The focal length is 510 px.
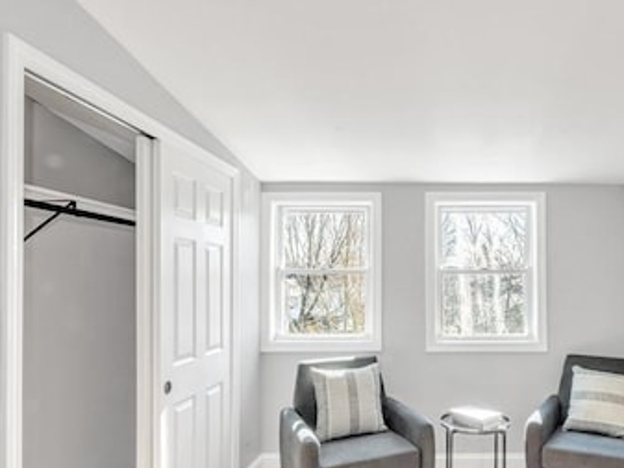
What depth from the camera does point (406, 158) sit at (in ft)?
10.7

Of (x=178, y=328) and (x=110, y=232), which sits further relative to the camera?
(x=110, y=232)

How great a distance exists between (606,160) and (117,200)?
3058 mm

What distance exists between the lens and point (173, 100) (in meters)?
2.74

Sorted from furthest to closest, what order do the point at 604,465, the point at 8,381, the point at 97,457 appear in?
the point at 97,457
the point at 604,465
the point at 8,381

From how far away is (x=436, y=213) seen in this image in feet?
12.3

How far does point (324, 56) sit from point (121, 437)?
8.55 feet

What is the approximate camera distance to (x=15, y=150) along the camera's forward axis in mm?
1777

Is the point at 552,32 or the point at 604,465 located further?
the point at 604,465

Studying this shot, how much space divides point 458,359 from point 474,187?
4.23 ft

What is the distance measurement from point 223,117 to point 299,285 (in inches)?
58.1

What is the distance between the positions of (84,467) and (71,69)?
2157mm

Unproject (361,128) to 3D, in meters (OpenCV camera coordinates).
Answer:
(0.30, -0.57, 2.87)

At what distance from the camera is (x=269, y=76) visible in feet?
8.10

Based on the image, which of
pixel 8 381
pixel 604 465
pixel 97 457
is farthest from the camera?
pixel 97 457

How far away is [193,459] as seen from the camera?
2.79 meters

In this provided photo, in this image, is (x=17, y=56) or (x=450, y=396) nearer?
(x=17, y=56)

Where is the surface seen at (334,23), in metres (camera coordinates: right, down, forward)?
(0.11, -0.78, 2.01)

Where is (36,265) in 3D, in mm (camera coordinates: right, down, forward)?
(-1286, 173, 2836)

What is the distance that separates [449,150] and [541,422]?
1.74 m

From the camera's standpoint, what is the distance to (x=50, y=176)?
9.70 feet

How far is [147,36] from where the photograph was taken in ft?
7.42

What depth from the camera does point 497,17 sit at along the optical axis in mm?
1842
